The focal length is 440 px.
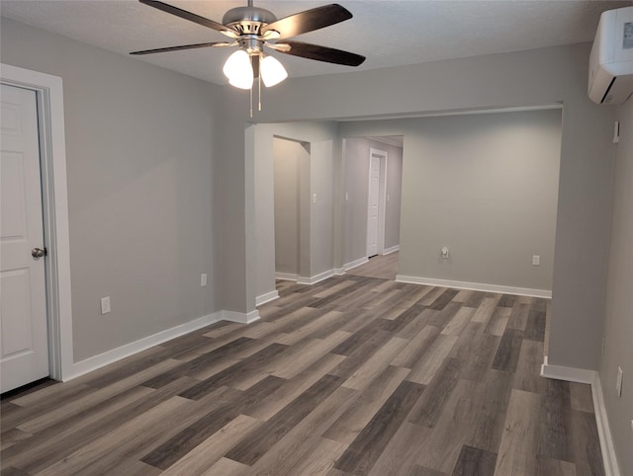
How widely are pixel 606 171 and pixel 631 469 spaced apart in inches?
76.6

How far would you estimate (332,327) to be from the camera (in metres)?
4.32

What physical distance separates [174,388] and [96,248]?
47.1 inches

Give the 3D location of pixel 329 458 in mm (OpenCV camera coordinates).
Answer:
(68, 1129, 2258)

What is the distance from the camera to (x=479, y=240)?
587 centimetres

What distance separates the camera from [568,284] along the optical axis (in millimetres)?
3117

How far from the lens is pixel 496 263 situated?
5.79 metres

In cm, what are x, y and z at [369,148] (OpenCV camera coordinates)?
(92, -156, 771)

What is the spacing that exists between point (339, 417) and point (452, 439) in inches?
25.6

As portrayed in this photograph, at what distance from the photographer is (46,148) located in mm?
2926

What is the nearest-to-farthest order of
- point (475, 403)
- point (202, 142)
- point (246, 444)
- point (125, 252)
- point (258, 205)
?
point (246, 444)
point (475, 403)
point (125, 252)
point (202, 142)
point (258, 205)

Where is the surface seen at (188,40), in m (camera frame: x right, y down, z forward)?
(-0.87, -1.34, 3.00)

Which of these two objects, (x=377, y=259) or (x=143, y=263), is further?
(x=377, y=259)

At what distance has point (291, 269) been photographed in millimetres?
6312

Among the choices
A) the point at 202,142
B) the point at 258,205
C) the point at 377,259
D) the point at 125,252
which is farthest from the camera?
the point at 377,259

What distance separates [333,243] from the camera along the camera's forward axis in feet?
22.1

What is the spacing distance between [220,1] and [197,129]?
6.30ft

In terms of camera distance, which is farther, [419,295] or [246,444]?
[419,295]

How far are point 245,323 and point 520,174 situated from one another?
3860 millimetres

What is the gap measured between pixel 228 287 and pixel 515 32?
10.8 feet

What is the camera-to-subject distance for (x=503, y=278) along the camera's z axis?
5.75 m

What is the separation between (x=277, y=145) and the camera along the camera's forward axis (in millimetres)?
6145

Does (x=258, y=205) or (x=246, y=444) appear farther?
(x=258, y=205)
